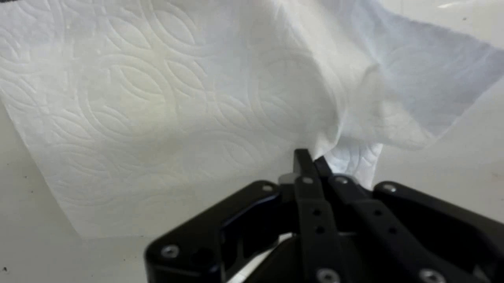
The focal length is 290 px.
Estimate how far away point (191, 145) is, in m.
0.192
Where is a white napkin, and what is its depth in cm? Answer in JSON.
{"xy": [185, 114], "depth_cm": 18.2}
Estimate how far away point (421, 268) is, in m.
0.070
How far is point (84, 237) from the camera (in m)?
0.242
